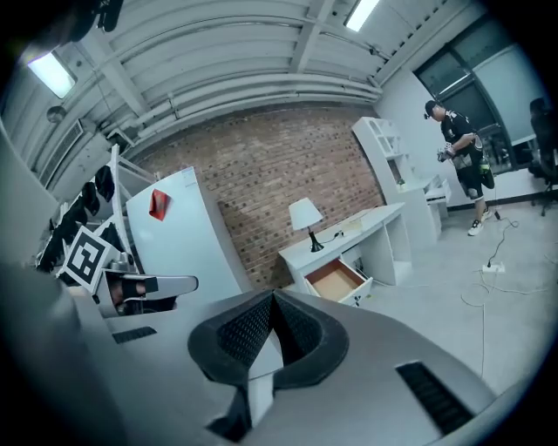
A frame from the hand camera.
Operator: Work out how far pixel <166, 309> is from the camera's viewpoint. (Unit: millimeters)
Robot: It's 148 mm away.
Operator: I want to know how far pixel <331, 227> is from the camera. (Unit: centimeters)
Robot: Roughly 138.8 cm from the viewpoint.
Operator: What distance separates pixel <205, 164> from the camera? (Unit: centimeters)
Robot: 125.9 cm.
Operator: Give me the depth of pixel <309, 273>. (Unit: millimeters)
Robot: 830 mm from the camera.
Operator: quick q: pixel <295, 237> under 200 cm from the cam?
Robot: yes
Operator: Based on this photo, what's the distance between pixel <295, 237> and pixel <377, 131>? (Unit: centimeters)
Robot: 195.1 cm or so.
